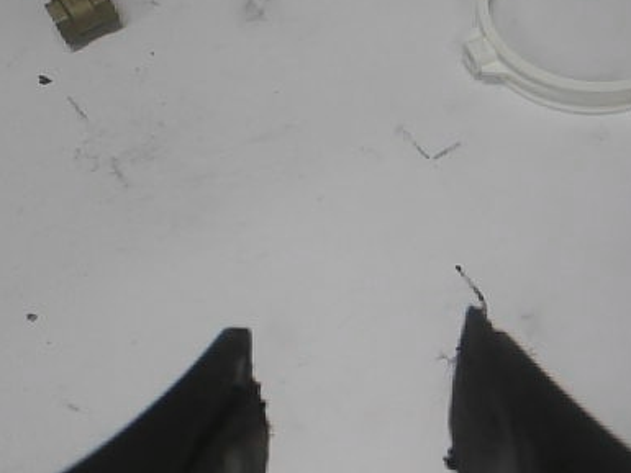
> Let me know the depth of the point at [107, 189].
Depth: 425 mm.
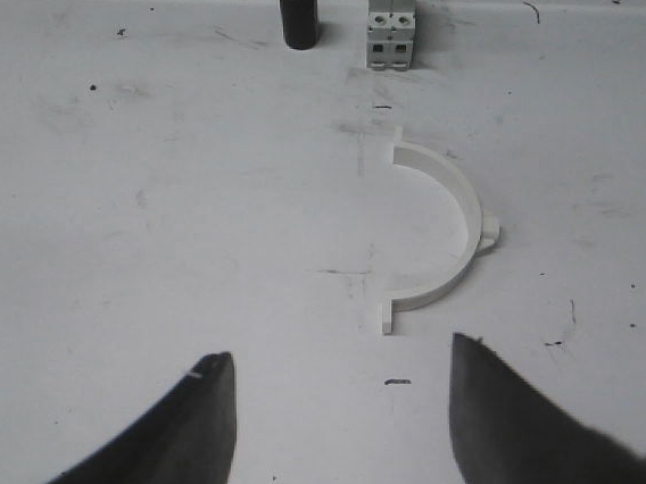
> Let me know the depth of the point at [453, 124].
Depth: 424 mm.
